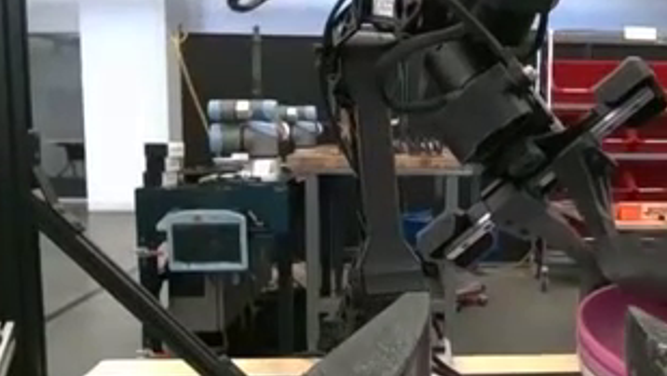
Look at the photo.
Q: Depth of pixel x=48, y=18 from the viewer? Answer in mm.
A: Roughly 5045 millimeters from the viewpoint.
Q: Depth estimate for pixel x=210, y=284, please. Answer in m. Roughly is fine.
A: Roughly 2.67 meters.
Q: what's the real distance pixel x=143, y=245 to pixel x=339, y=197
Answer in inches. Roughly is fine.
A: That's roughly 30 inches.
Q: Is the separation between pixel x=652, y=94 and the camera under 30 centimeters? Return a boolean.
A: False
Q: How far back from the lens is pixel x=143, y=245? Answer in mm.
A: Looks like 2680 millimeters.
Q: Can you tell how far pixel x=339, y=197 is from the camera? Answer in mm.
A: 2912 millimeters.
